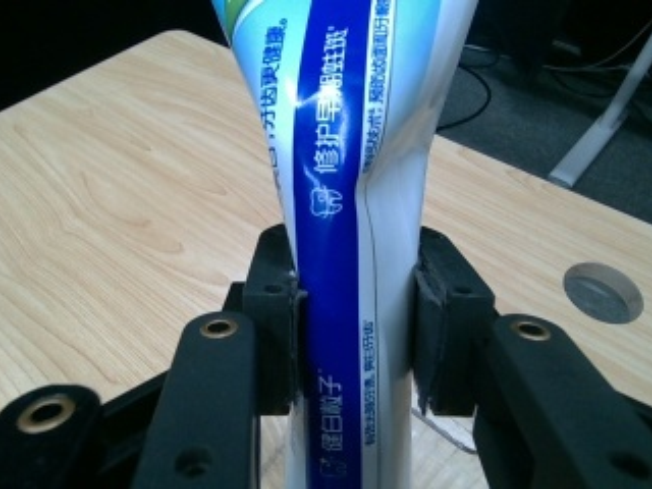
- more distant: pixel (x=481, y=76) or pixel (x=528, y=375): pixel (x=481, y=76)
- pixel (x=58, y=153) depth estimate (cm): 39.9
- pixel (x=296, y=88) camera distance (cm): 7.9
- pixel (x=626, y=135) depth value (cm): 146.0
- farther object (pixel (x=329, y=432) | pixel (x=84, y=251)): pixel (x=84, y=251)
